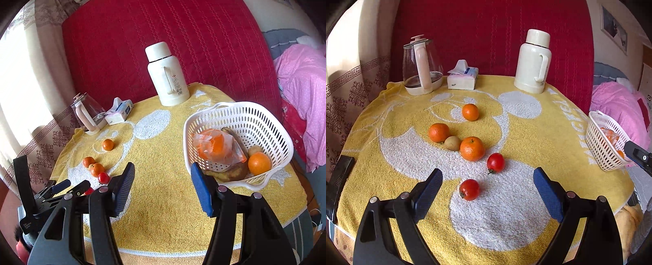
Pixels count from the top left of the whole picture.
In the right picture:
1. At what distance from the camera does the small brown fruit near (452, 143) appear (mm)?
200 mm
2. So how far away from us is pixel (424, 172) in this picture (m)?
0.17 m
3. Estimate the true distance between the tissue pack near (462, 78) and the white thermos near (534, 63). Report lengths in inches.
10 in
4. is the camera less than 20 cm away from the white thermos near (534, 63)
No
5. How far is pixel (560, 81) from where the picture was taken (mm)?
813 mm
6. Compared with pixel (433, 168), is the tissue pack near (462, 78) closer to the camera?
No
